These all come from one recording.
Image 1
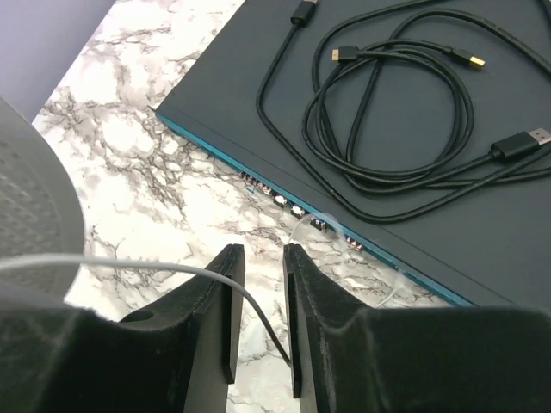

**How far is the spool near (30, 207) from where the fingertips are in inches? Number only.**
3.4

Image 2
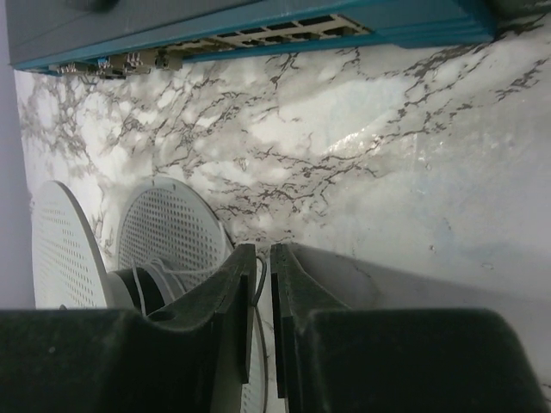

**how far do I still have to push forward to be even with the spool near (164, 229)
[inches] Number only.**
2.3

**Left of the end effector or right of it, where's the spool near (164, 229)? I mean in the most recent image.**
left

